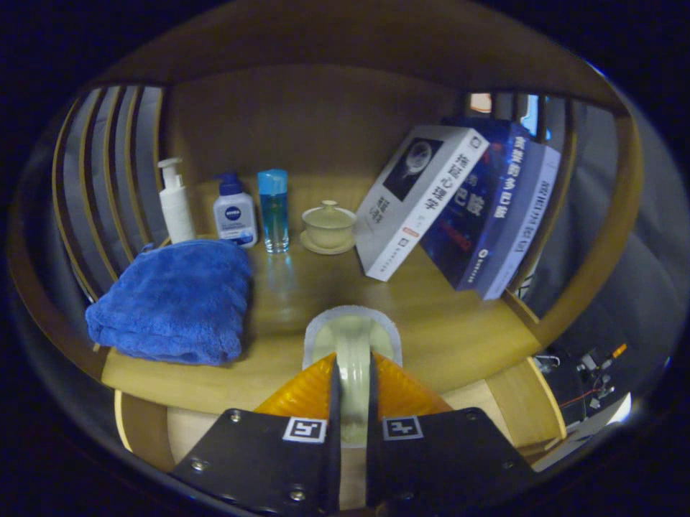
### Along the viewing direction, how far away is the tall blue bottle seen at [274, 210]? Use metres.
Roughly 0.31 m.

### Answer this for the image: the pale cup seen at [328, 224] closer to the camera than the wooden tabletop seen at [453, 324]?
No

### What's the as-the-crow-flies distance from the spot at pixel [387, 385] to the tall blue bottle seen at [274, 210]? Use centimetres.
Estimated: 29 cm.

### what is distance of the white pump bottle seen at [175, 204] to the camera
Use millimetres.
It's 268 mm away.

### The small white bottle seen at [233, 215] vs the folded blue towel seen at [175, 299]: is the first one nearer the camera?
No

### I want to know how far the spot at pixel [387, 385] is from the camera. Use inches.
Estimated at 4 in.

